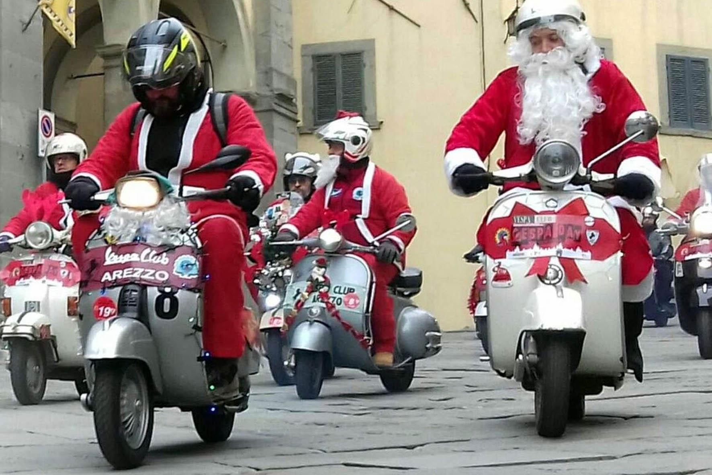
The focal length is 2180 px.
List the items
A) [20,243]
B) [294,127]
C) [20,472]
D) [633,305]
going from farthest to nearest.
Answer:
1. [294,127]
2. [20,243]
3. [633,305]
4. [20,472]

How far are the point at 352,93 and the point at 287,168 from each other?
14.5 meters

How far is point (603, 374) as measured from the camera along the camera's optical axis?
27.9ft

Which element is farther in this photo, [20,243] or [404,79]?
[404,79]

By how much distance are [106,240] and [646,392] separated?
15.7 feet

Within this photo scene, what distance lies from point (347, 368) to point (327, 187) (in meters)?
1.13

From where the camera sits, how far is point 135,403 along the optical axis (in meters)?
7.65

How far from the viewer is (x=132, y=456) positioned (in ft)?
24.5

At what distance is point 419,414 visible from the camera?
34.9 ft

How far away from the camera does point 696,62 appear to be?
34.5 m

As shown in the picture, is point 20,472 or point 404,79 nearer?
point 20,472

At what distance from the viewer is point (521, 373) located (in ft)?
27.1

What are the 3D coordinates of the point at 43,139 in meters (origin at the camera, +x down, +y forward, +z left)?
(-0.92, 20.53, 2.95)

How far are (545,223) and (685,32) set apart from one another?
26541mm

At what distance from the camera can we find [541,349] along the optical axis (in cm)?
812

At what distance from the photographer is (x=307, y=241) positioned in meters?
12.6

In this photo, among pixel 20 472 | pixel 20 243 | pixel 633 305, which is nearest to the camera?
pixel 20 472

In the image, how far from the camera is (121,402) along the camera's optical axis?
291 inches

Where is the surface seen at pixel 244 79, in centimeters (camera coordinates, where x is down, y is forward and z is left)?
(-211, 2904, 149)

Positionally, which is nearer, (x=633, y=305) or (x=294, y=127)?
(x=633, y=305)

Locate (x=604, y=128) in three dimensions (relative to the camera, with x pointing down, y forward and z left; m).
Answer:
(-0.46, 9.32, -1.06)

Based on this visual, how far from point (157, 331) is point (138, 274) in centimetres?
22

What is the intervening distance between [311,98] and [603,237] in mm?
24049
